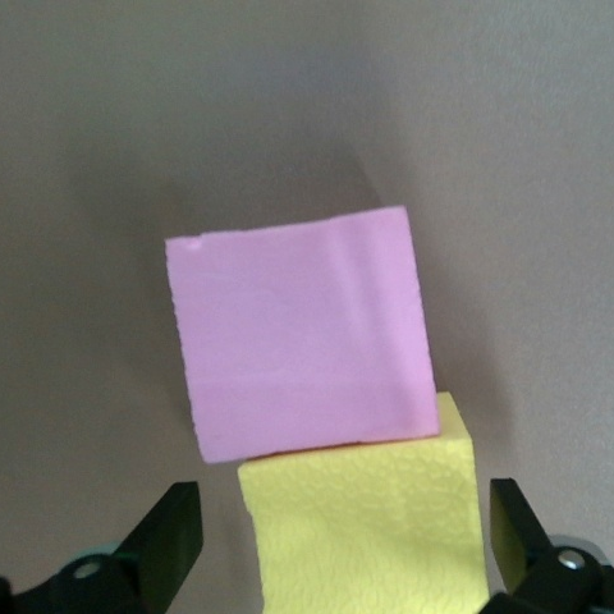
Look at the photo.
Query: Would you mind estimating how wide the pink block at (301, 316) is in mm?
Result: 62 mm
